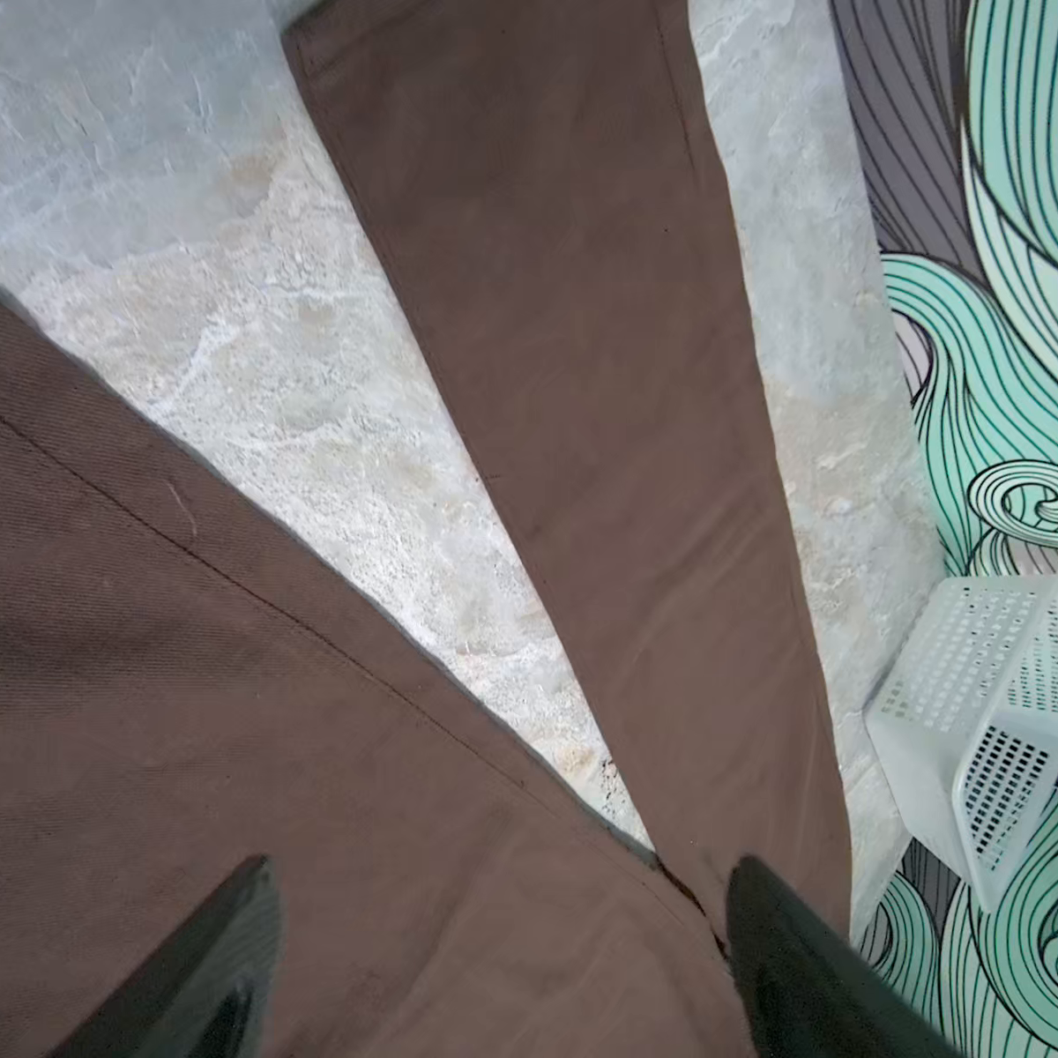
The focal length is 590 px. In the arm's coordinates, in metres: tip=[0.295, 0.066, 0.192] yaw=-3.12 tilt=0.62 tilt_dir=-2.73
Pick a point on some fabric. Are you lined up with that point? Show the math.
Fabric: pixel (510, 126)
Spot straight below the gripper: (243, 579)
Gap right in the picture ≈ 0.130 m
Gap up in the picture ≈ 0.178 m
Picture right, in the arm's axes = (cos(yaw), sin(yaw)) = (cos(-3.12), sin(-3.12)) = (-1.000, -0.022)
Picture up, in the arm's axes = (-sin(yaw), cos(yaw)) = (0.022, -1.000)
Move = gap right × picture right + gap up × picture up = 0.130 × (-1.000, -0.022) + 0.178 × (0.022, -1.000) = (-0.126, -0.181) m
New position = tip + move = (0.295, 0.066) + (-0.126, -0.181) = (0.169, -0.115) m
Distance to move = √((-0.126)² + (-0.181)²) = 0.221 m
Lined up (within 0.02 m)? 0.221 ≥ 0.02, so no
